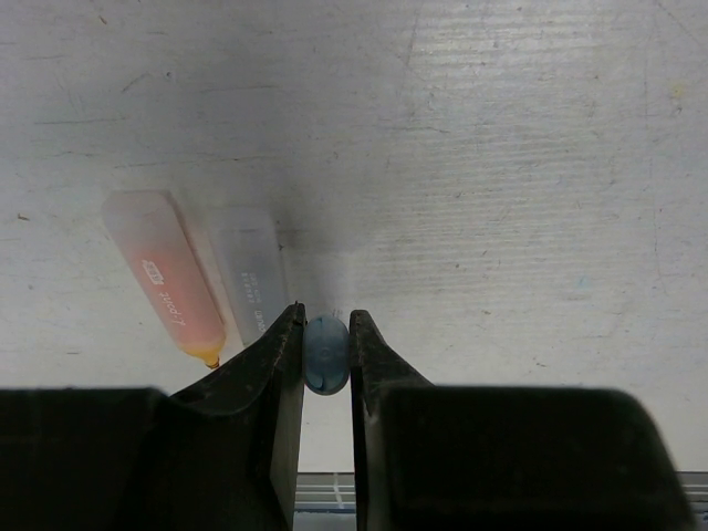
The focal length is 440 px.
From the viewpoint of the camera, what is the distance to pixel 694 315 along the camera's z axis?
18.9 centimetres

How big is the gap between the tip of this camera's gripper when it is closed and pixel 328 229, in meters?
0.033

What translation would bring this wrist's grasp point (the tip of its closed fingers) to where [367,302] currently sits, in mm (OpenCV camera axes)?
(15, -2, 40)

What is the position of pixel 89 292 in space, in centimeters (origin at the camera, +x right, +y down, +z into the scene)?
(-11.3, 1.0, 19.0)

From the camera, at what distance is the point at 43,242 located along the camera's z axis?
0.168 m

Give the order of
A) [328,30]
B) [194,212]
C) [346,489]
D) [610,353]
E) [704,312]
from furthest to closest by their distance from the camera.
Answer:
[346,489] → [610,353] → [704,312] → [194,212] → [328,30]

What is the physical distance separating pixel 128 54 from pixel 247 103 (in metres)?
0.033

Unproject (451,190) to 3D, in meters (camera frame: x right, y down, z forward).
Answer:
(0.036, -0.026, 0.145)

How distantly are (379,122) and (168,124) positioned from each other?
64 mm

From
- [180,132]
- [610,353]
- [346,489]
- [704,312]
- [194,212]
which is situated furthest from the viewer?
[346,489]

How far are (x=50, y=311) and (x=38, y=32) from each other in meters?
0.133

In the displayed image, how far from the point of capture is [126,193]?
0.149 m

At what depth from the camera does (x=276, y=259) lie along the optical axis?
0.165 m

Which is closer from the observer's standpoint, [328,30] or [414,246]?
[328,30]

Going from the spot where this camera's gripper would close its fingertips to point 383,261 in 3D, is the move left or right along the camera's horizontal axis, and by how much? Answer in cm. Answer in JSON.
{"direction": "right", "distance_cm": 2.0}

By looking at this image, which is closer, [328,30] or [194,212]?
[328,30]

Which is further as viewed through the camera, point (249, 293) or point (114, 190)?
point (249, 293)

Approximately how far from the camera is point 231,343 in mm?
214

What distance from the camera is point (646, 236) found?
15.7 centimetres

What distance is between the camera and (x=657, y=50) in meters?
0.112

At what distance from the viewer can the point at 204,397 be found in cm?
7.3

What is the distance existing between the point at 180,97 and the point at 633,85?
0.127m

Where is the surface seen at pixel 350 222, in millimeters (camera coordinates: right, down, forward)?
(2, -17, 157)

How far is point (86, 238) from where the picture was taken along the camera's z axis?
16.6 centimetres

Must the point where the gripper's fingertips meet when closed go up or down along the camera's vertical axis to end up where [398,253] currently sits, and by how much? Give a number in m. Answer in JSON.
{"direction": "up", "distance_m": 0.023}

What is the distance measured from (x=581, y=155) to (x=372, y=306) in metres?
0.099

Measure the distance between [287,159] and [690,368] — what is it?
229 millimetres
